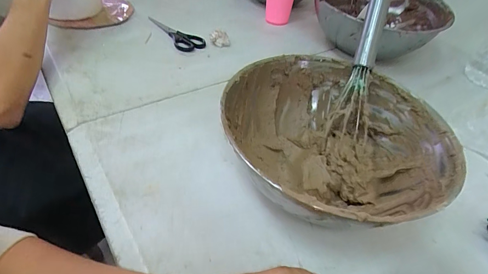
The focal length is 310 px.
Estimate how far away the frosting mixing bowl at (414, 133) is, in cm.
35.2
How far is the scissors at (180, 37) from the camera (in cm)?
61.0
